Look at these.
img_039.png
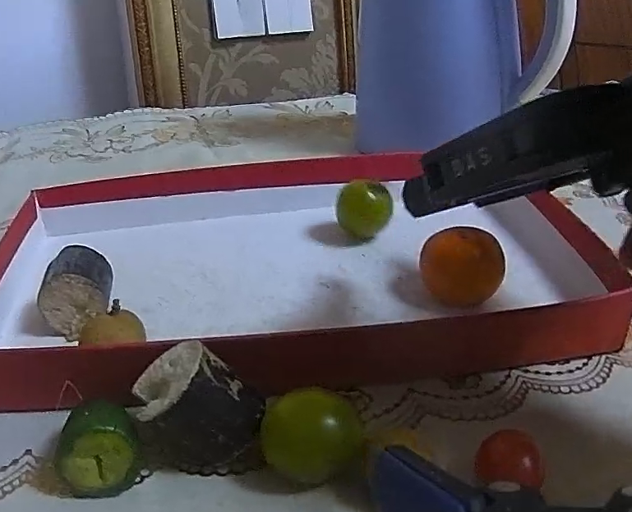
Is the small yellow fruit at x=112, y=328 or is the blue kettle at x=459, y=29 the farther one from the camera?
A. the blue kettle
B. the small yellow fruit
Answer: A
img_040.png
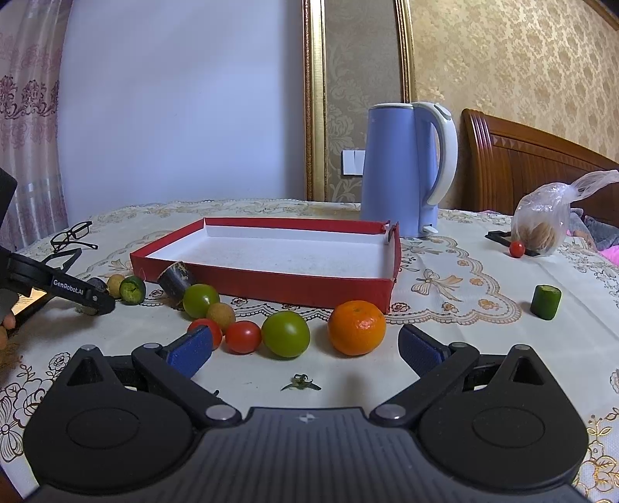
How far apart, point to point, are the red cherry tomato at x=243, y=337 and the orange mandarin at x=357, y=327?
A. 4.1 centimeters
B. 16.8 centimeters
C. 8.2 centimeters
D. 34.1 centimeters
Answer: C
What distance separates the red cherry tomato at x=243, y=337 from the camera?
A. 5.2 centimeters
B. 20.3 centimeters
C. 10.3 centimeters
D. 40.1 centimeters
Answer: B
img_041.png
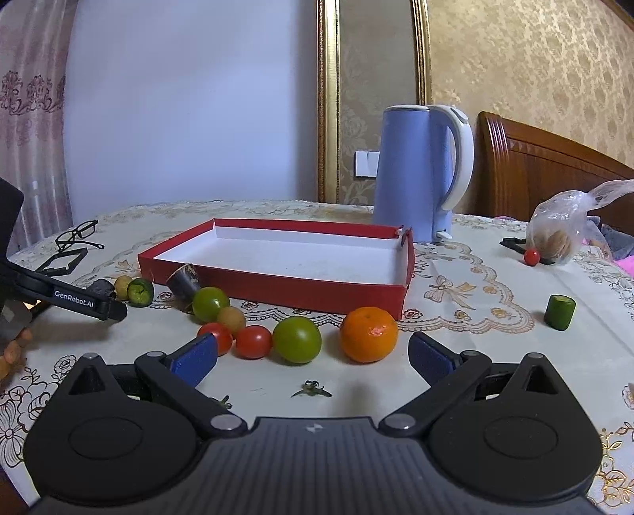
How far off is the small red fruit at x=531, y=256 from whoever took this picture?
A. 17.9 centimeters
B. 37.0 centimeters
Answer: B
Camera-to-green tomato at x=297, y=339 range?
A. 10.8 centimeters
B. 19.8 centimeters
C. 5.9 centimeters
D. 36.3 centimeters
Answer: B
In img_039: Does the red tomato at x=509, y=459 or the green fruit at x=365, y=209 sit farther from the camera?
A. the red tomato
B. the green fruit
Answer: B
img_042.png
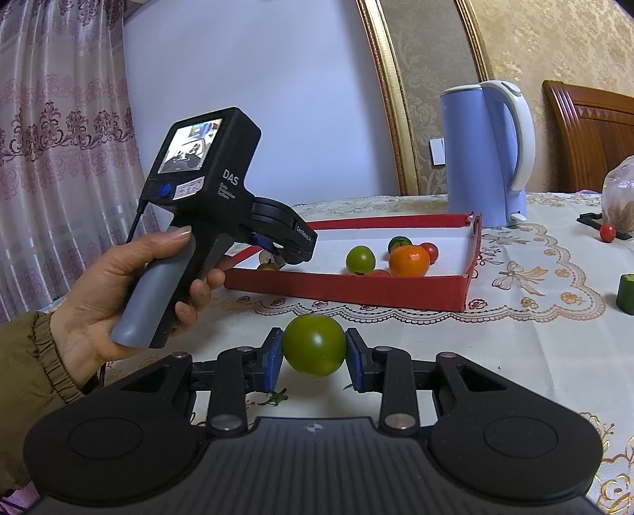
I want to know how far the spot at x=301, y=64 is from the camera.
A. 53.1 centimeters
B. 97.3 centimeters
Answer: B
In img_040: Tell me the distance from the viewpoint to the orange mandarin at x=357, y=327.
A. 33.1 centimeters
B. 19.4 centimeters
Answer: B
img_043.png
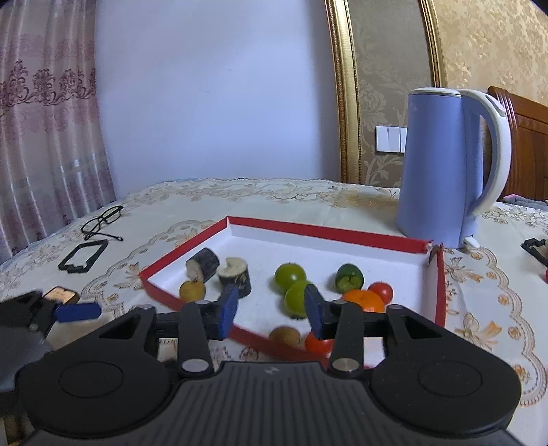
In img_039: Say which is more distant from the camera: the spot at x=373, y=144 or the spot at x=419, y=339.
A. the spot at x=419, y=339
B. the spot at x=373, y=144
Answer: B
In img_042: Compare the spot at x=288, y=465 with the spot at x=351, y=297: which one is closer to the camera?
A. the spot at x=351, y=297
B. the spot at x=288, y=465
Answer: B
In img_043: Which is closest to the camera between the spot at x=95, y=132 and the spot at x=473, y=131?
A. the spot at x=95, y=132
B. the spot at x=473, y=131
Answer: B
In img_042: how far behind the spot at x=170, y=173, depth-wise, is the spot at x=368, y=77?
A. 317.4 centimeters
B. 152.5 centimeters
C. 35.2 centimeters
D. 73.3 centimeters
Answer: D
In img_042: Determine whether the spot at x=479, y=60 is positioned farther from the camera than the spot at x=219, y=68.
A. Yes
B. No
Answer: B
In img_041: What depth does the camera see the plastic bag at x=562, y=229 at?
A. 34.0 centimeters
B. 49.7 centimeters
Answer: A
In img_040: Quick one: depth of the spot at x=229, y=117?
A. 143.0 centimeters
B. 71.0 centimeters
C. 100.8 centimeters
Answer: C
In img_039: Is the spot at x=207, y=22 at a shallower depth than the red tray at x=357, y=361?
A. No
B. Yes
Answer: A
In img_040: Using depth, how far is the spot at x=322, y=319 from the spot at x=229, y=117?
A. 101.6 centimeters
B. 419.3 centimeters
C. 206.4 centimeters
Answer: A
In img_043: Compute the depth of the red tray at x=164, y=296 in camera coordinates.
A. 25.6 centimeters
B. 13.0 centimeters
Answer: A
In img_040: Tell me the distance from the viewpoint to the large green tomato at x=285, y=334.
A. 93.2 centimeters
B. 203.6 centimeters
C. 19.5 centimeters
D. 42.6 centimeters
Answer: C
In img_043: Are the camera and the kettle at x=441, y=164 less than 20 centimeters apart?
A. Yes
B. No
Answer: B
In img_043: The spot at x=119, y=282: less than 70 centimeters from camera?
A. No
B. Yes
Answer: B
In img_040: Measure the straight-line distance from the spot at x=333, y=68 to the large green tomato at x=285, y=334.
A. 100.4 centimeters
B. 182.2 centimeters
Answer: A
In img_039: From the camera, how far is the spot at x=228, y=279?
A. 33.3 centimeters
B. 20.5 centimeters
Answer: A
